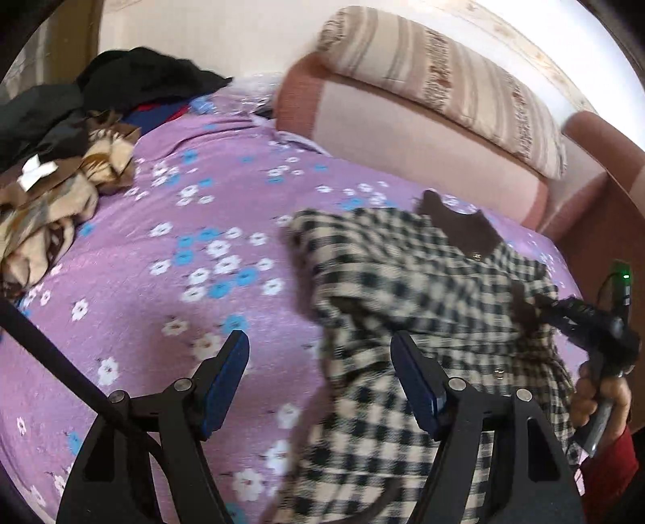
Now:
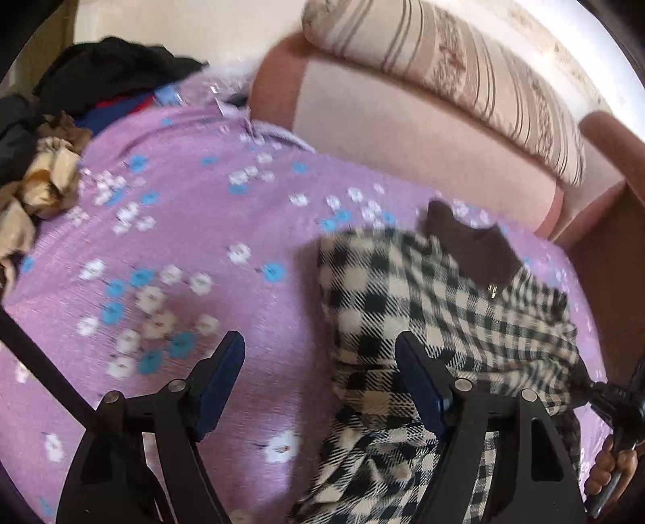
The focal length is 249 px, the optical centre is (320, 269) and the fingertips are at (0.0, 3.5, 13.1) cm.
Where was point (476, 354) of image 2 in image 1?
[463, 310]
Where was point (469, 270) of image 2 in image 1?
[455, 240]
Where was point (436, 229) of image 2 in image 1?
[428, 210]
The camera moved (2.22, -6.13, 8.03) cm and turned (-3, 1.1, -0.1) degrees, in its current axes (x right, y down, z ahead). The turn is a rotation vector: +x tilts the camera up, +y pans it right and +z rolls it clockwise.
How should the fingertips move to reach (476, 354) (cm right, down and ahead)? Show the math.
Same point in image 1: (463, 310)
Lens distortion: too large to triangulate
Estimated depth ≈ 20.5 cm
Right of the camera ≈ 15.9 cm
Down from the camera ≈ 8.7 cm
Offset = (right, down, depth) - fingertips = (15.9, 8.7, 20.5) - (0.0, 3.5, 13.1) = (15.9, 5.2, 7.4) cm
Would closing now pinch that exact spot? no
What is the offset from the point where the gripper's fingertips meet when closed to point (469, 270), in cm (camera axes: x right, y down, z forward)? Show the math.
Same point in image 1: (455, 240)
Lens distortion: too large to triangulate
Estimated depth ≈ 26.4 cm
Right of the camera ≈ 18.2 cm
Down from the camera ≈ 0.1 cm
Offset = (right, down, depth) - fingertips = (18.2, 0.1, 26.4) - (0.0, 3.5, 13.1) = (18.2, -3.4, 13.3) cm
Would closing now pinch that exact spot? no
